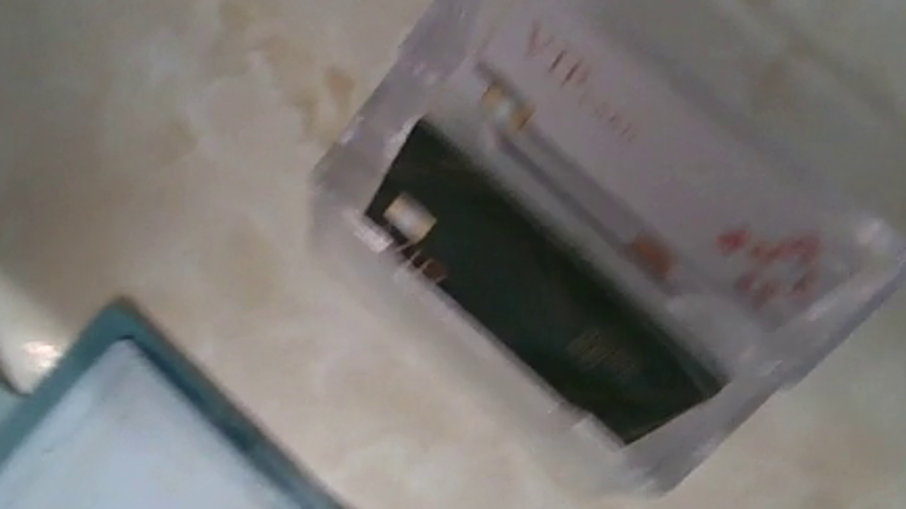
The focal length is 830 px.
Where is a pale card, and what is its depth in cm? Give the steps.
Location: (666, 166)
Opposite edges: (490, 38), (815, 298)
Apparent span = sqrt((815 - 490)^2 + (298 - 38)^2) = 416 px
Physical span: about 8.4 cm
Depth = focal length * physical span / apparent span = 830 * 8.4 / 416 = 16.8 cm
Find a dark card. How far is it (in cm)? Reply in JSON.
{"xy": [551, 292], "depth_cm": 18.1}
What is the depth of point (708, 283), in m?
0.173
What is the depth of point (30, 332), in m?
0.240
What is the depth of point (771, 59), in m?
0.213
